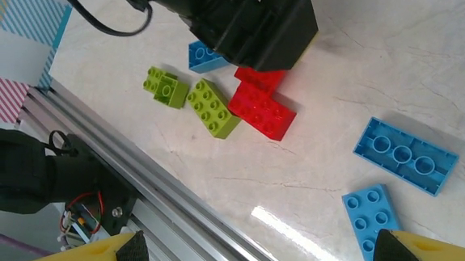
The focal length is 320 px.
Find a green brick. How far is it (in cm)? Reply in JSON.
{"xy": [171, 90], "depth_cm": 37.3}
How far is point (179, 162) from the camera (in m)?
0.375
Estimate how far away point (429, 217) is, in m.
0.231
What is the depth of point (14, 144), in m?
0.356
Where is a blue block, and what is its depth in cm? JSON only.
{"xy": [416, 160], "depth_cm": 22.1}
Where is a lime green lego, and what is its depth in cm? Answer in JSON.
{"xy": [205, 98], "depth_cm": 33.6}
